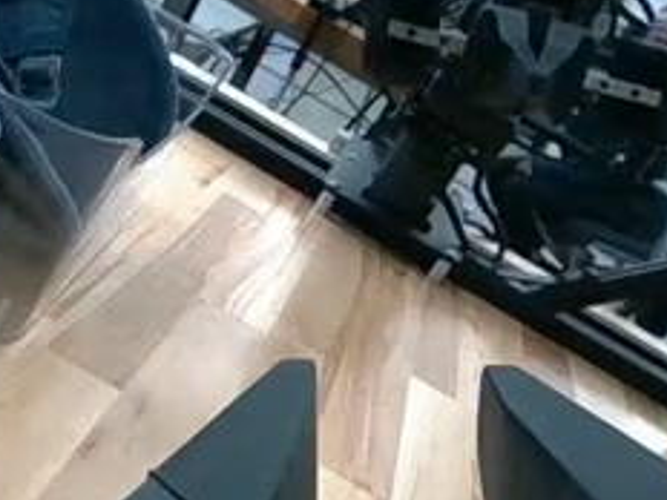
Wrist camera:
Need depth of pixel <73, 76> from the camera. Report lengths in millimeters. 459 millimeters
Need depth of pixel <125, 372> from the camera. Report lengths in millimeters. 417 millimeters
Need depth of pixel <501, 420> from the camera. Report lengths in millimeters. 96 millimeters
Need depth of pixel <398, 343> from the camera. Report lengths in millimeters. 587 millimeters
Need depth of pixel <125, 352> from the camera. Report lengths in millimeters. 430 millimeters
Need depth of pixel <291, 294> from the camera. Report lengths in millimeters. 571 millimeters
